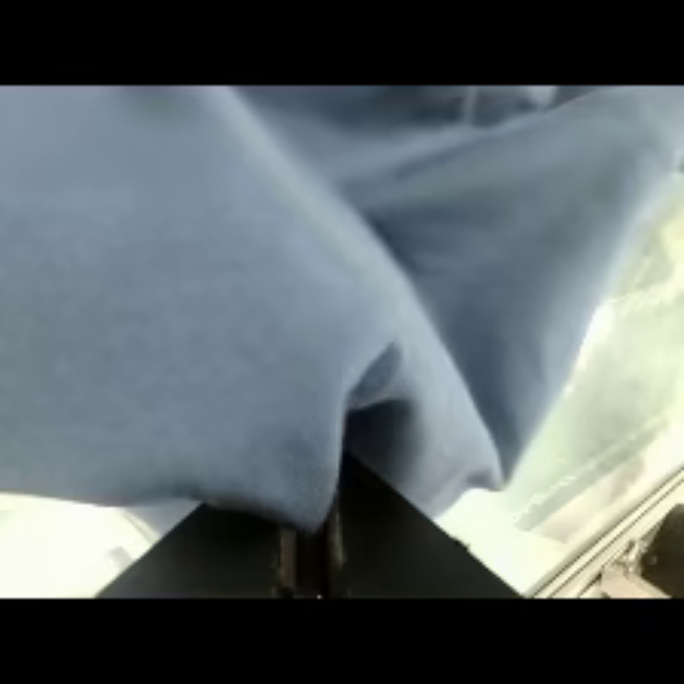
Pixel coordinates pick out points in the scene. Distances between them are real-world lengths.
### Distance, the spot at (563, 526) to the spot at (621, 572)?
Close to 0.122 meters.

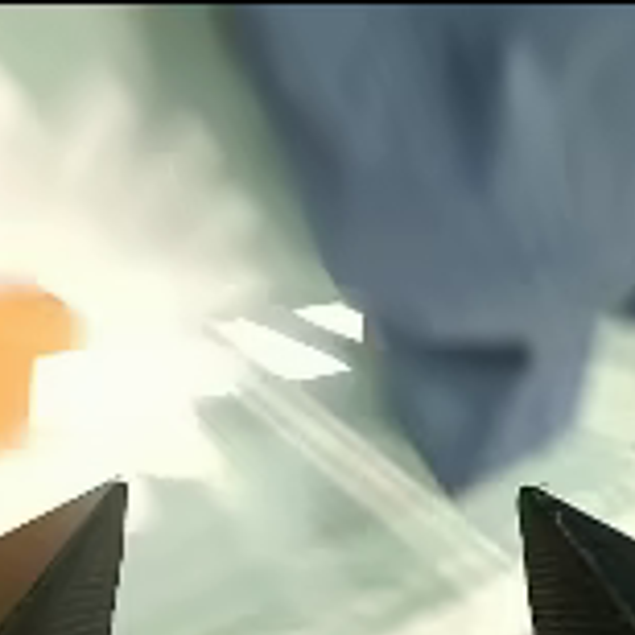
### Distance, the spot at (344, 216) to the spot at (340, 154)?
Close to 0.015 meters.

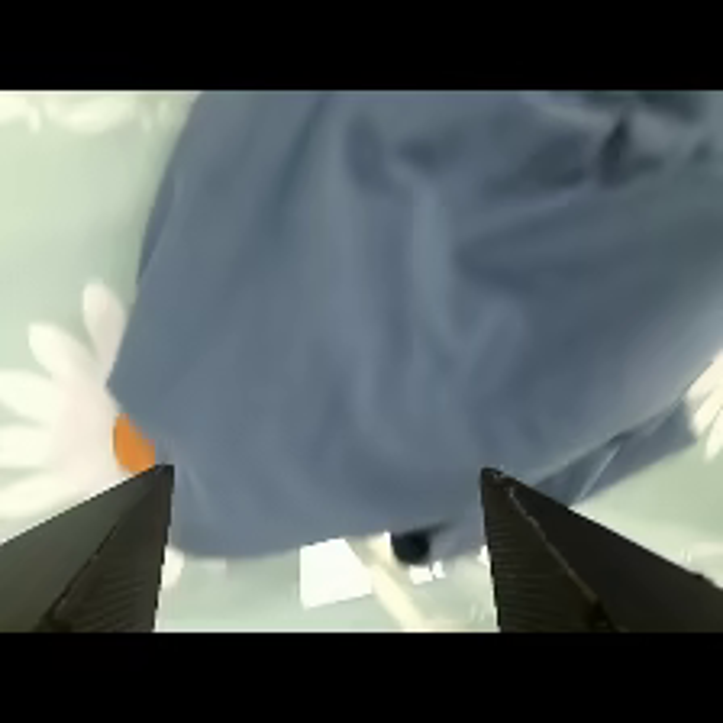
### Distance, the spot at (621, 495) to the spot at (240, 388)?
Close to 0.214 meters.

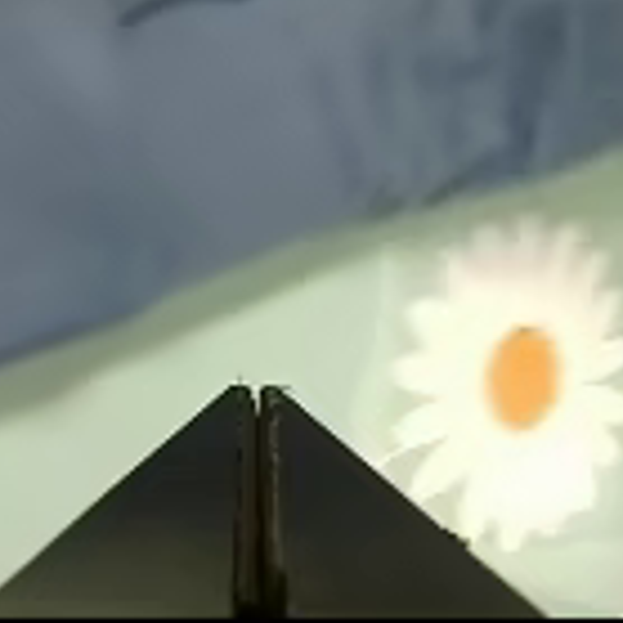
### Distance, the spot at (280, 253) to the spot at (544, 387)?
Close to 0.128 meters.

